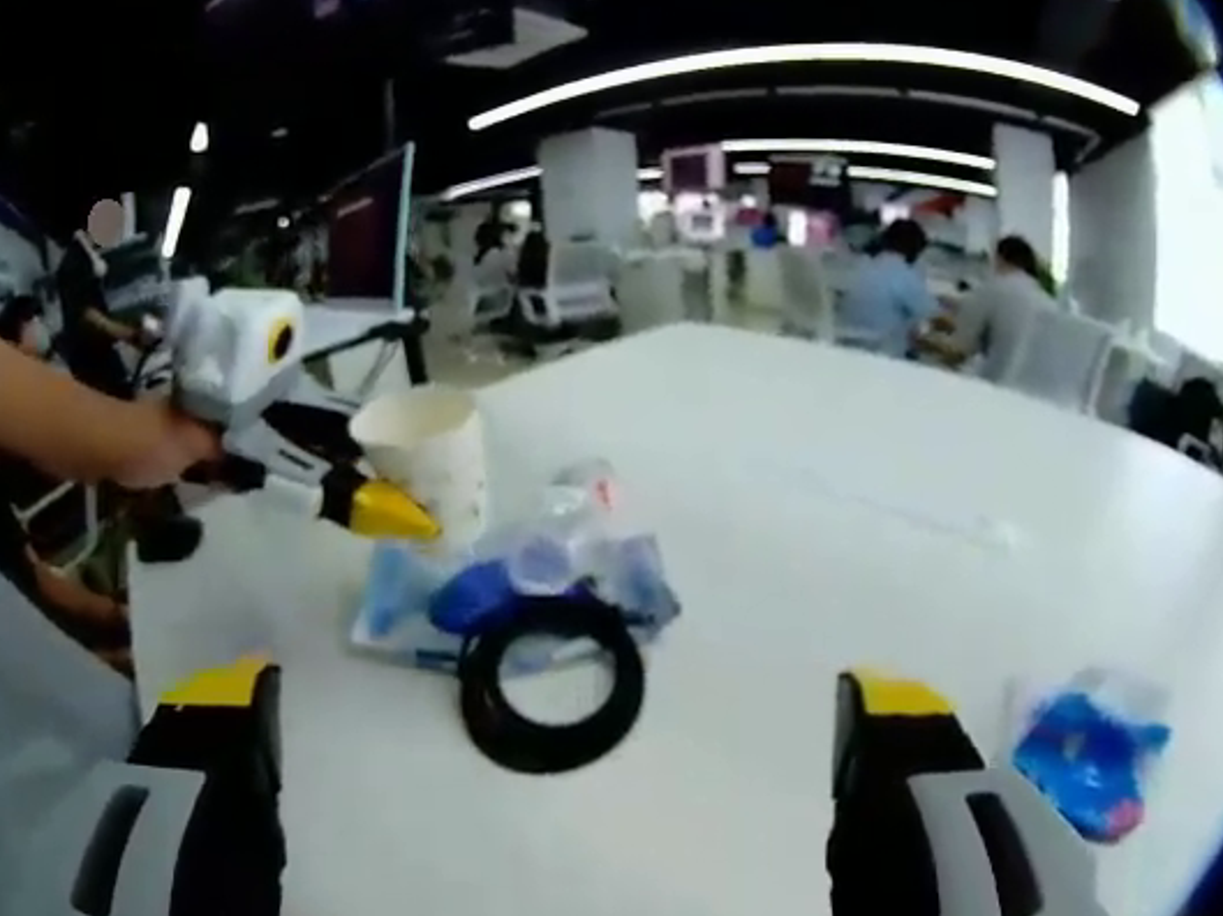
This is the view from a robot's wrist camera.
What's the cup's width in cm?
5.3
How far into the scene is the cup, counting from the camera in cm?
24.0
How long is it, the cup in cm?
9.2
